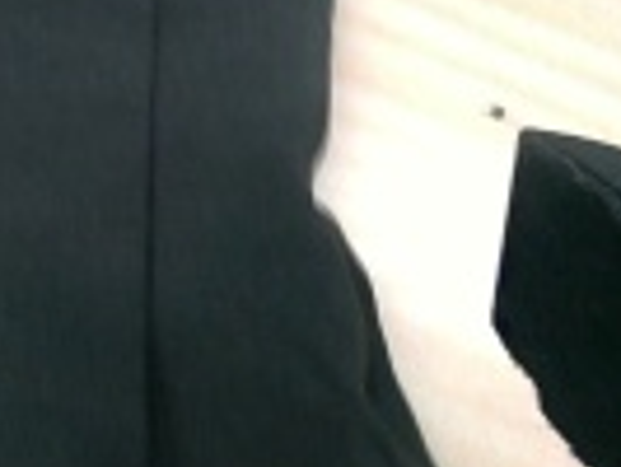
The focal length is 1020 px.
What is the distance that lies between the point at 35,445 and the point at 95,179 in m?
0.056

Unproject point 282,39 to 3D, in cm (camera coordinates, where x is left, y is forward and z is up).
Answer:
(0.7, 23.7, 4.5)

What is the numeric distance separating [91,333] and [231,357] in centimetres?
2.8

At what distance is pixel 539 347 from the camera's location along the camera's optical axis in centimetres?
10.0

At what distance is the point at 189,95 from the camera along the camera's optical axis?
22.5 cm

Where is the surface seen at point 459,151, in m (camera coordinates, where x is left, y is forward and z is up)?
(-0.032, 0.240, 0.019)

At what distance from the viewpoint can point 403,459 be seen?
21.0cm

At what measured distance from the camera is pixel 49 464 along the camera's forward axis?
0.622 ft

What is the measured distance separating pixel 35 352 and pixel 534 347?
0.398 ft

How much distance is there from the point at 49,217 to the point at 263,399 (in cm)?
5.6

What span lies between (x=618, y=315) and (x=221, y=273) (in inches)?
5.10

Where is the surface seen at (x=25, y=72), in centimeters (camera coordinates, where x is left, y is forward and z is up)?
(6.3, 21.8, 3.5)

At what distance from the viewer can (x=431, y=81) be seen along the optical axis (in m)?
0.245

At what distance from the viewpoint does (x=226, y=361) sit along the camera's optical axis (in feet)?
0.675

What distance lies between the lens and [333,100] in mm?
236

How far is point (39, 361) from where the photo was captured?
19.6 centimetres

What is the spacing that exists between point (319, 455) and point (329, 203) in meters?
0.054

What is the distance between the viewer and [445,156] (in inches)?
9.39
